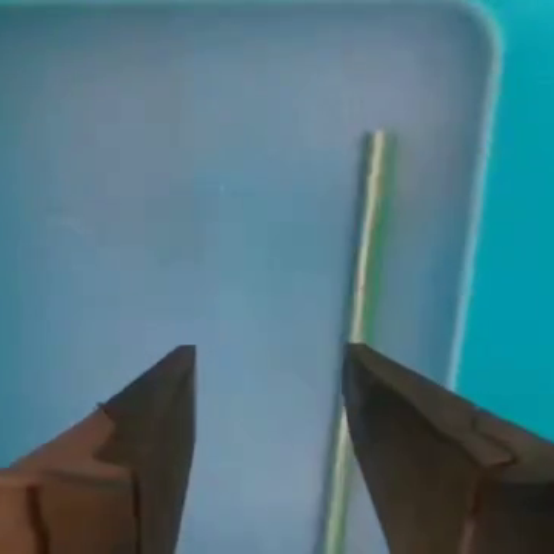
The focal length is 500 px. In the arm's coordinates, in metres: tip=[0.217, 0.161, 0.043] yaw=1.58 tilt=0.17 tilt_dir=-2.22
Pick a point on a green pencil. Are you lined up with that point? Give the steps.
Green pencil: at (360, 277)
Going straight down, the gripper lands at: (276, 301)
Offset right in the picture ≈ 0.025 m
Offset up in the picture ≈ 0.009 m
Picture right, in the arm's axes = (cos(yaw), sin(yaw)) = (cos(1.58), sin(1.58)) = (-0.009, 1.000)
Picture up, in the arm's axes = (-sin(yaw), cos(yaw)) = (-1.000, -0.009)
Move = offset right * picture right + offset up * picture up = 0.025 * (-0.009, 1.000) + 0.009 * (-1.000, -0.009) = (-0.009, 0.025) m
Target = tip + move = (0.217, 0.161) + (-0.009, 0.025) = (0.208, 0.186) m
Distance to move = sqrt((-0.009)^2 + 0.025^2) = 0.027 m
Lined up (within 0.02 m)? 0.027 >= 0.02, so no
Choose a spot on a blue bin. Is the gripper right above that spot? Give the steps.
Blue bin: at (34, 183)
Going straight down, the gripper lands at: (276, 301)
Offset right in the picture ≈ -0.075 m
Offset up in the picture ≈ 0.036 m
Picture right, in the arm's axes = (cos(yaw), sin(yaw)) = (cos(1.58), sin(1.58)) = (-0.009, 1.000)
Picture up, in the arm's axes = (-sin(yaw), cos(yaw)) = (-1.000, -0.009)
Move = offset right * picture right + offset up * picture up = -0.075 * (-0.009, 1.000) + 0.036 * (-1.000, -0.009) = (-0.035, -0.075) m
Target = tip + move = (0.217, 0.161) + (-0.035, -0.075) = (0.182, 0.086) m
Distance to move = sqrt((-0.035)^2 + (-0.075)^2) = 0.083 m
Lined up (within 0.02 m)? 0.083 >= 0.02, so no
